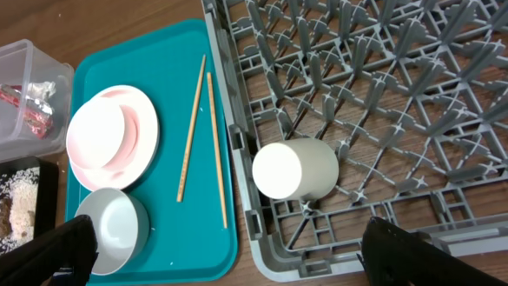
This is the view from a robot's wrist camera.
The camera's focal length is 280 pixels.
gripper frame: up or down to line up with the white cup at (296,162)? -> Move the gripper down.
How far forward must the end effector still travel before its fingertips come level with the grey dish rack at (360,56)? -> Something like 26.6 cm.
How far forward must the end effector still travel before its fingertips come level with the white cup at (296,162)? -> Something like 16.1 cm.
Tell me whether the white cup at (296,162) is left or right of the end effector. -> Should be right.
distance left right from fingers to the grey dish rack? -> That's 15.5 cm to the right.
